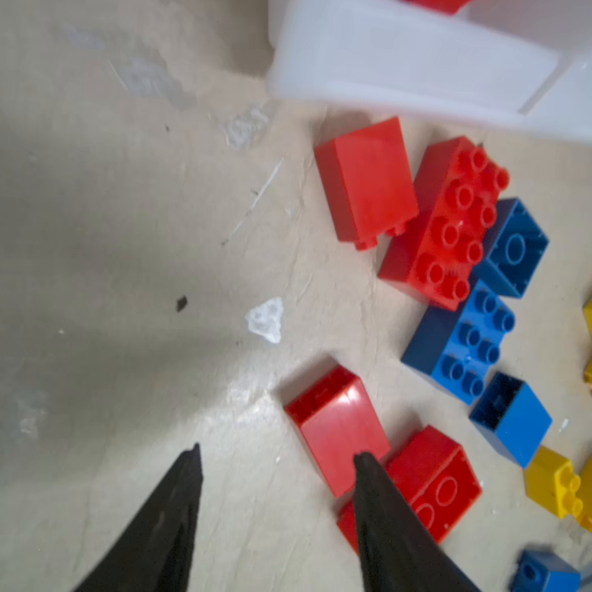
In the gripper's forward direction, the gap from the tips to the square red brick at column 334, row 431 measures 36 mm.
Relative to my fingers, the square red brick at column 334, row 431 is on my right.
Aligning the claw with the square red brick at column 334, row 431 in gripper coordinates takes 23 mm to the right and 26 mm down.
